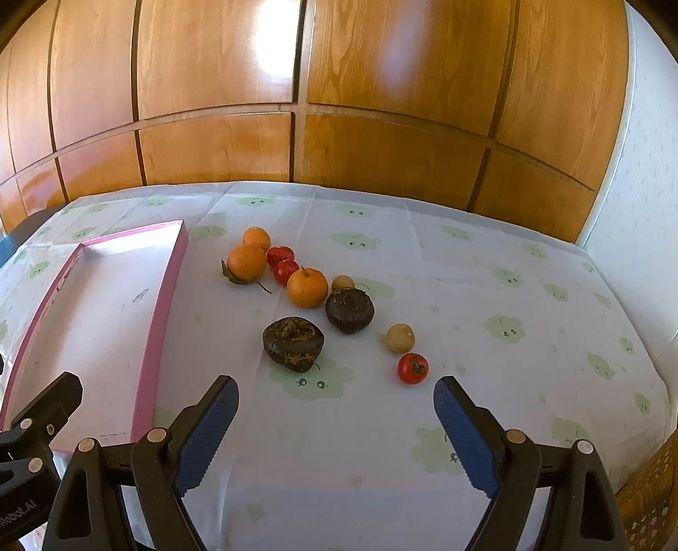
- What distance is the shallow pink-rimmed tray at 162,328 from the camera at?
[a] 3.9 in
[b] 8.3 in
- [b]
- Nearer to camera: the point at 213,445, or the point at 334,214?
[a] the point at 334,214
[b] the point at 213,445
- [b]
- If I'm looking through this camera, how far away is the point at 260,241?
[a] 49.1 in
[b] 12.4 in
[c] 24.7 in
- [b]
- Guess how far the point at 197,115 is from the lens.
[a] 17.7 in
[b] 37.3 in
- [a]
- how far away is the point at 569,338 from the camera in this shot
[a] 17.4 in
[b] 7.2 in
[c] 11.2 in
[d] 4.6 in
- [c]
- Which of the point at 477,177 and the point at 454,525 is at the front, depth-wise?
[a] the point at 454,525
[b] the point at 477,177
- [a]
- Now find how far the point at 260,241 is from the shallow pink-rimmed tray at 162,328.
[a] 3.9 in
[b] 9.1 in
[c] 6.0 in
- [c]
